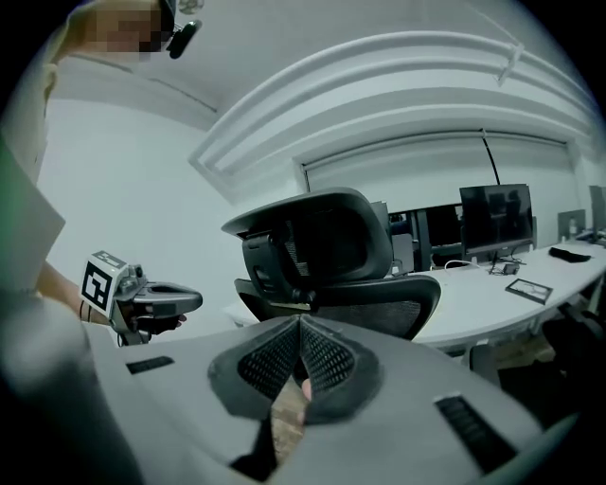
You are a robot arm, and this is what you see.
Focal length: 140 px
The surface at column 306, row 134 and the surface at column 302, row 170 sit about 318 mm from each other.
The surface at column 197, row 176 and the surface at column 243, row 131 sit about 647 mm from each other.
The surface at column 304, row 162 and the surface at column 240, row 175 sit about 737 mm from each other.
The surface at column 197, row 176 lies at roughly 1138 mm from the camera.
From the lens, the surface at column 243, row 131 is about 920 mm away.
